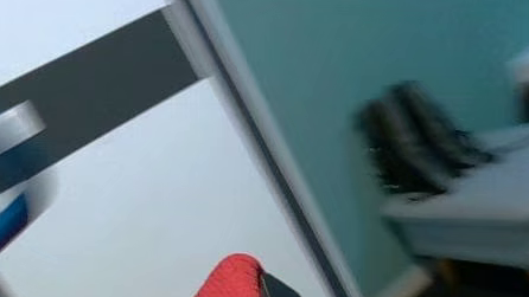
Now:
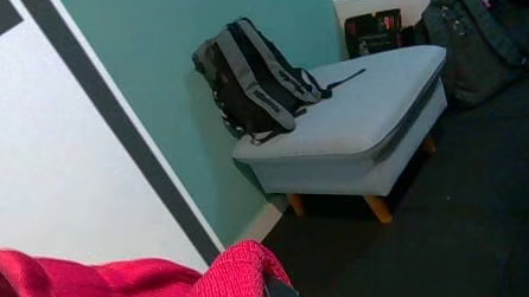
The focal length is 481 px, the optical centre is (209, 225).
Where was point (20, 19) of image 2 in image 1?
[197, 78]
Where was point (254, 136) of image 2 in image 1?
[407, 195]
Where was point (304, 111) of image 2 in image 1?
[465, 174]
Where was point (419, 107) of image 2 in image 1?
out of view
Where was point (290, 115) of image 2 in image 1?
[448, 177]
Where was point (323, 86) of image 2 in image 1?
[489, 150]
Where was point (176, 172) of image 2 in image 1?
[322, 223]
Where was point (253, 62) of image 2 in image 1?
[415, 122]
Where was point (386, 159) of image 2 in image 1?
out of view
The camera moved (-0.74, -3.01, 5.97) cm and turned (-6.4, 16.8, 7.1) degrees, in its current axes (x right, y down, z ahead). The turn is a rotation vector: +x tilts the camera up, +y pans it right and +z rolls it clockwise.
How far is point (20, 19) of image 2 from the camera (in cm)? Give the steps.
Match in image 1: (197, 78)
Lens distortion: small
Corrected for the turn = (197, 78) rotated by (6.4, -16.8, -7.1) degrees = (23, 18)
Disparity in x = 23 - 20 = 3 px, too small to triangulate
Depth ≈ 112.4 cm
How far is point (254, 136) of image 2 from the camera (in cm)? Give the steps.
Match in image 1: (407, 195)
Lens distortion: small
Corrected for the turn = (407, 195) rotated by (6.4, -16.8, -7.1) degrees = (250, 130)
Disparity in y = 130 - 136 = -6 px, too small to triangulate
Depth ≈ 146.6 cm
